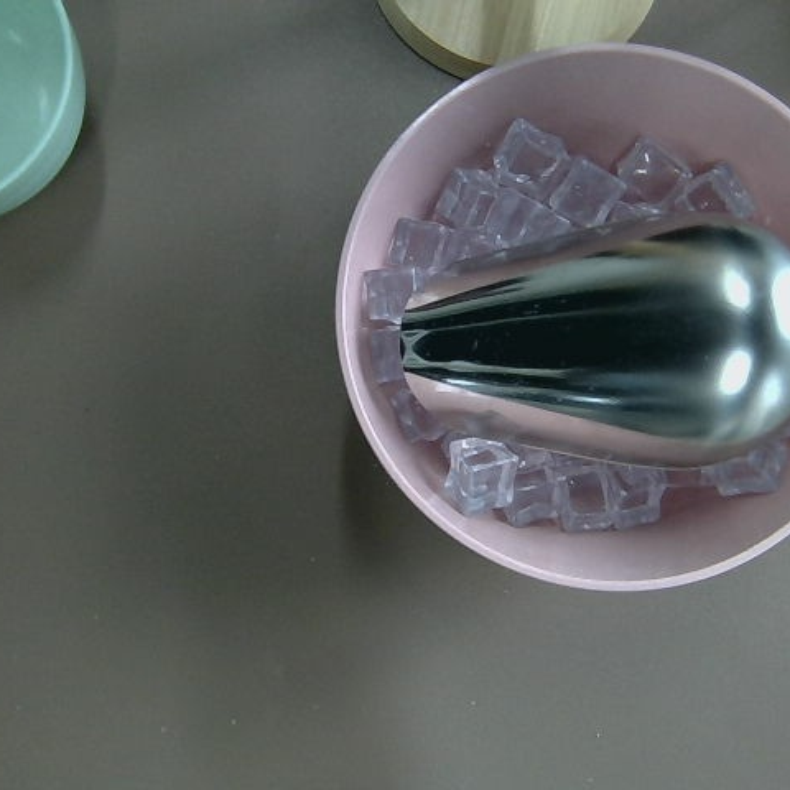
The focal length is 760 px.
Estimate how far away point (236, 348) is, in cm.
37.0
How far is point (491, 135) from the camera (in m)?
0.317
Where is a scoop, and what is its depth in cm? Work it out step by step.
Position in the image: (652, 341)
Edges: (668, 220), (687, 466)
Span in pixels = sqrt((687 - 668)**2 + (466 - 220)**2) = 247 px
True span ~ 8.9 cm
Depth = focal length * true span / span in pixels = 760 * 8.9 / 247 = 27.4 cm
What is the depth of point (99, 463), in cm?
36.5
